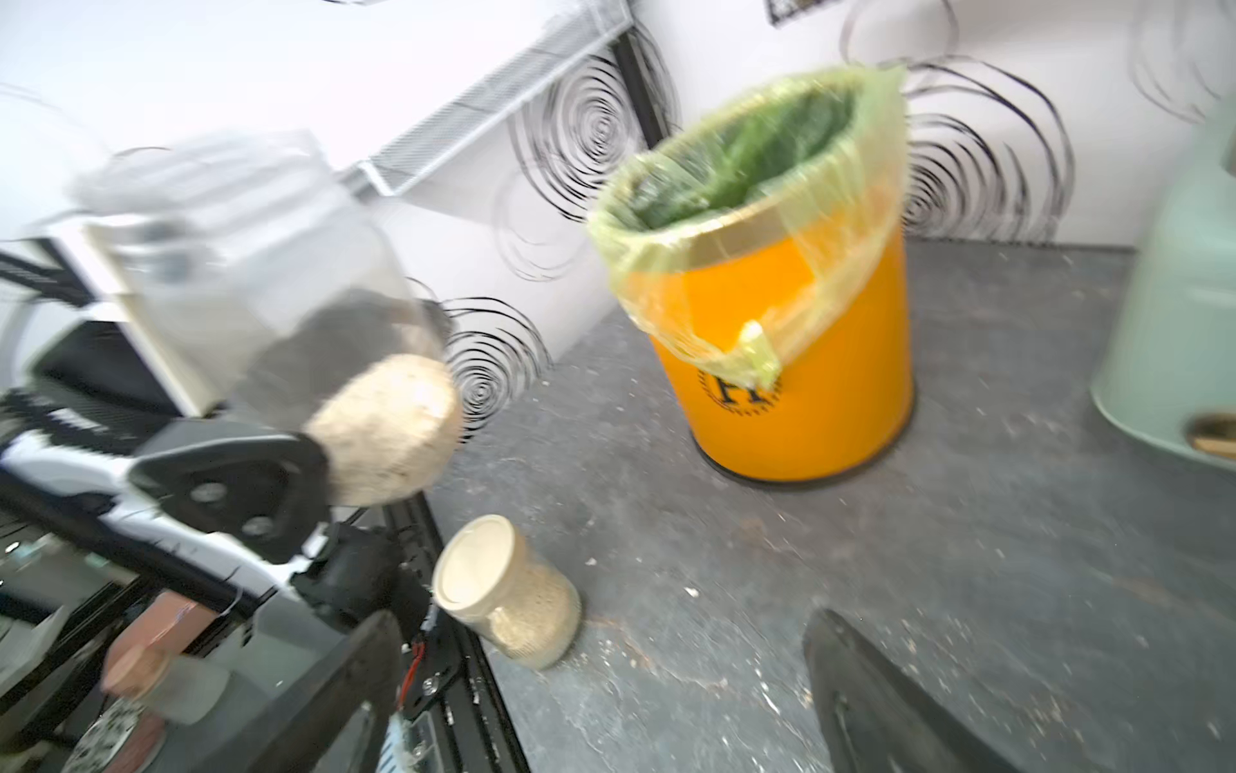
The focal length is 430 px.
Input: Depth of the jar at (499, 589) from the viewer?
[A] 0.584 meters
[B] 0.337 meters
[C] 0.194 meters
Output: B
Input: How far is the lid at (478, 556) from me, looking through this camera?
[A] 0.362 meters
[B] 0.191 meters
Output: A
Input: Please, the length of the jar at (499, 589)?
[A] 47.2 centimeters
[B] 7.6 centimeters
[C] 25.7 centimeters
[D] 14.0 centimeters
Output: D
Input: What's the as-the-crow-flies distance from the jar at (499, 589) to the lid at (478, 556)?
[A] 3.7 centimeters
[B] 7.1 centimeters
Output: A
